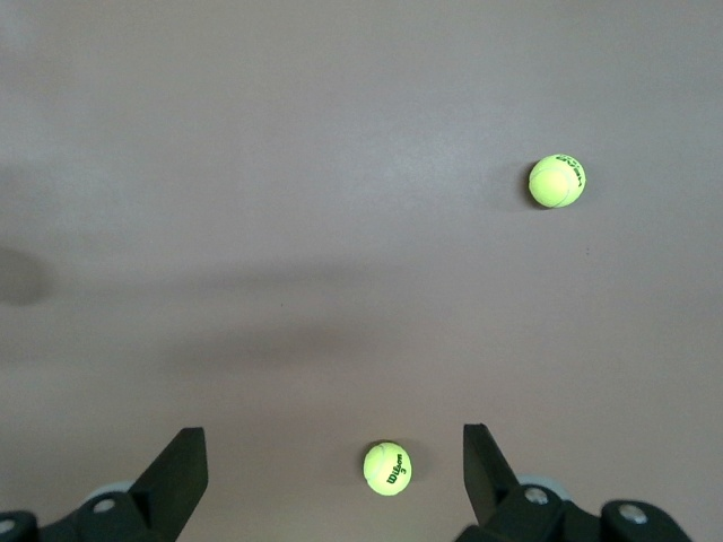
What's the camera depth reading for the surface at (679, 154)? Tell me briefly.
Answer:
578 millimeters.
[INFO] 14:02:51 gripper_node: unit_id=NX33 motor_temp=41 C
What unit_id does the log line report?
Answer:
NX33
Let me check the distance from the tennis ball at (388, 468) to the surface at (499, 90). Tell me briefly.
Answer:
Roughly 524 millimeters in a straight line.
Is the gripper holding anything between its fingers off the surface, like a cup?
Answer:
No, no cup there
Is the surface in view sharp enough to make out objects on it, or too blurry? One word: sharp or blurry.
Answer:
Sharp
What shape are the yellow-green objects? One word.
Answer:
Round
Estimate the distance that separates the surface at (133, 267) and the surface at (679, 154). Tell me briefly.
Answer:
Looks like 759 millimeters.
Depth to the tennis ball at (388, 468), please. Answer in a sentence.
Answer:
I'd estimate 593 millimeters.
